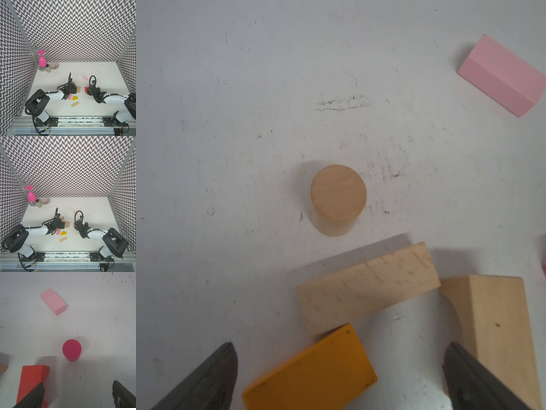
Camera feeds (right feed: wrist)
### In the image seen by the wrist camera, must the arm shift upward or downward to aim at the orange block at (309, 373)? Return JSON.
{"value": "down"}

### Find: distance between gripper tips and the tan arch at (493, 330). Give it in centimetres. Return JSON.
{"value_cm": 7.5}

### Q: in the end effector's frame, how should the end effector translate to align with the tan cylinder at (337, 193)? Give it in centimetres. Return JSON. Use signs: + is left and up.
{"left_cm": -0.3, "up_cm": 4.9}

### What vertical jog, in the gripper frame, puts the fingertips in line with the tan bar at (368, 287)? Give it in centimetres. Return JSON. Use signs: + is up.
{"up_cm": 0.6}

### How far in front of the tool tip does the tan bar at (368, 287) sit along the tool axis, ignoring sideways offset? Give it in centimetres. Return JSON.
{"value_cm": 3.3}

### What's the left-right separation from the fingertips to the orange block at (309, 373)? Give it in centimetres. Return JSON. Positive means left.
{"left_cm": 1.2}

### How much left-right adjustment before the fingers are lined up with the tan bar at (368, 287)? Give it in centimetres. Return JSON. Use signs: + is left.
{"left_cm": -1.9}

